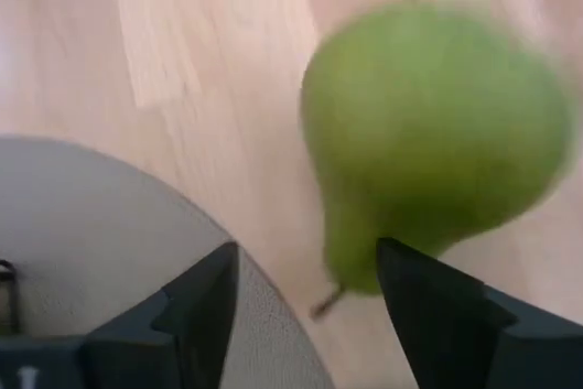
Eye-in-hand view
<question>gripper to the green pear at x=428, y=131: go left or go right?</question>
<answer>Right, judging by the image.</answer>
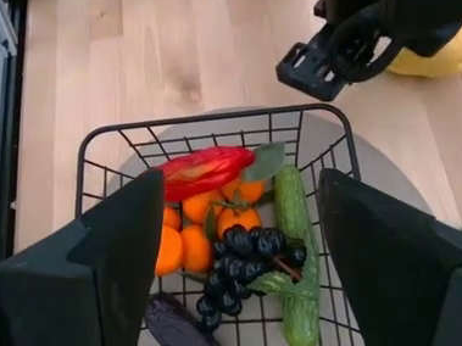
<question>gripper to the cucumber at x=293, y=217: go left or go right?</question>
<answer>Right, judging by the image.</answer>
